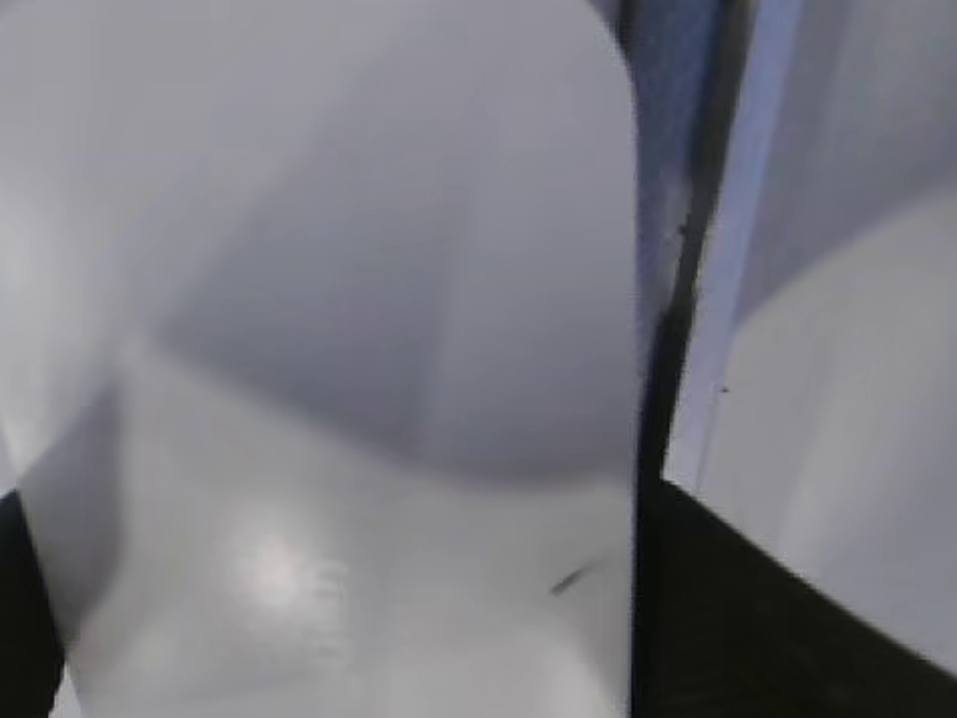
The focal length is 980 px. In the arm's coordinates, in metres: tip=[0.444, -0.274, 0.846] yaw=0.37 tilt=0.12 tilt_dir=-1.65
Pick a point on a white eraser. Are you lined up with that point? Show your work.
White eraser: pixel (338, 435)
Going straight down, the gripper lands at: (333, 544)
Gap right in the picture ≈ 0.001 m
Gap up in the picture ≈ 0.022 m
Picture right, in the arm's axes = (cos(yaw), sin(yaw)) = (cos(0.37), sin(0.37)) = (0.932, 0.362)
Picture up, in the arm's axes = (-sin(yaw), cos(yaw)) = (-0.362, 0.932)
Move = gap right × picture right + gap up × picture up = 0.001 × (0.932, 0.362) + 0.022 × (-0.362, 0.932) = (-0.007, 0.021) m
New position = tip + move = (0.444, -0.274) + (-0.007, 0.021) = (0.437, -0.253) m
Distance to move = √((-0.007)² + 0.021²) = 0.022 m
Lined up (within 0.02 m)? 0.022 ≥ 0.02, so no
